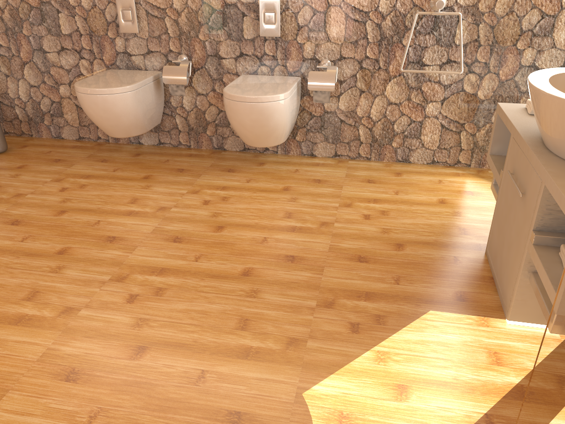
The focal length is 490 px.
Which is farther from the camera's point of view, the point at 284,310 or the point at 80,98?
the point at 80,98

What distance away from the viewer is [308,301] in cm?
182

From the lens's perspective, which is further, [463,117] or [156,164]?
[156,164]

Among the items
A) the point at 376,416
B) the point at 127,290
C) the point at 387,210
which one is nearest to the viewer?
the point at 376,416

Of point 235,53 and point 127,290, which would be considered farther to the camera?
point 235,53

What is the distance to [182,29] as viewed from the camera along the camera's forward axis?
9.59 feet

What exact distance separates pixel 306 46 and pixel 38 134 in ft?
6.60

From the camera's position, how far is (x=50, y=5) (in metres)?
3.02

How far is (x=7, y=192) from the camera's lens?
106 inches

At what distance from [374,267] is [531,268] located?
1.99ft

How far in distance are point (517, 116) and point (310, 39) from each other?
4.27ft

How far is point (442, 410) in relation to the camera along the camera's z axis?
1.38 meters

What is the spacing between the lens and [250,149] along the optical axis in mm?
3191

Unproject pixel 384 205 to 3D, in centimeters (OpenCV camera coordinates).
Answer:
(53, -3, 253)

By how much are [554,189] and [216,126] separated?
220cm

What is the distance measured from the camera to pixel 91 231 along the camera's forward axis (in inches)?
90.6

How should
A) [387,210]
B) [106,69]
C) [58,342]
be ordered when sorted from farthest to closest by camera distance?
[106,69] → [387,210] → [58,342]

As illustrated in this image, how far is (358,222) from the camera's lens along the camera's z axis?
7.77ft

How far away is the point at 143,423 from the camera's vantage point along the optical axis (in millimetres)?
1346

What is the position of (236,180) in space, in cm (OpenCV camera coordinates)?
(-27, -18, 282)

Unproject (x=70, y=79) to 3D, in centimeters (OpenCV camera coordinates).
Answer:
(-140, -87, 322)

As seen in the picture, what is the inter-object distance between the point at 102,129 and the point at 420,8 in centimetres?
193

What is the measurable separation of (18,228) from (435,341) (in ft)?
6.33
